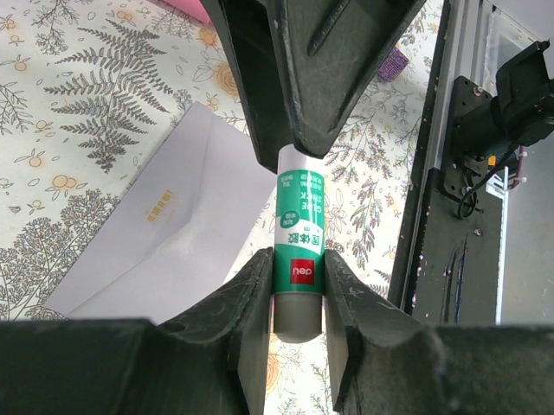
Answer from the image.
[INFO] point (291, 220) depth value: 13.8 centimetres.
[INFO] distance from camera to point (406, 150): 45.7 centimetres.
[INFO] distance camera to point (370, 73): 13.5 centimetres.
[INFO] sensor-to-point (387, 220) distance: 41.5 centimetres.
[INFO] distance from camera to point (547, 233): 50.2 centimetres.
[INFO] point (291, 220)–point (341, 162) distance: 29.3 centimetres.
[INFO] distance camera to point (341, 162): 41.7 centimetres.
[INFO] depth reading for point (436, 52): 53.6 centimetres.
